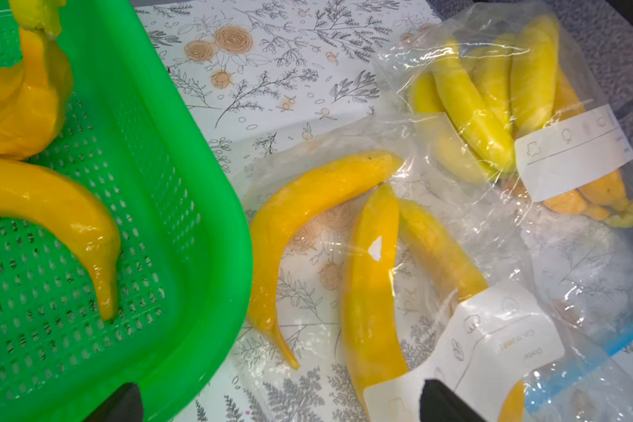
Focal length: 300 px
**Question:** Which edge of the photo, right or left, is the bagged banana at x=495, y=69 farther from?
**Answer:** left

**Question:** With the gripper at the image centre, which of its sides is more likely to bump the bagged banana, left or right?
**Answer:** right

